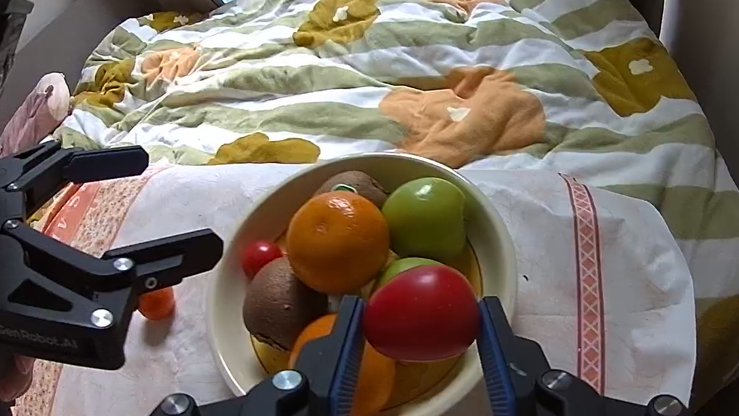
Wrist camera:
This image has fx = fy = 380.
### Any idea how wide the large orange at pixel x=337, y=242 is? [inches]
2.2 in wide.

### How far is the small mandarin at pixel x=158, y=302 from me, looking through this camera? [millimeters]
It's roughly 238 mm from the lens.

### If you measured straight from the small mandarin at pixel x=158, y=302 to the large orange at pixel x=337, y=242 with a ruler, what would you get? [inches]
I'd say 7.0 in.

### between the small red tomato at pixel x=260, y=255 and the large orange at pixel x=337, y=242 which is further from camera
The small red tomato is the more distant one.

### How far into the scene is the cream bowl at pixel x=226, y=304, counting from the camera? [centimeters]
The depth is 22.7 cm.

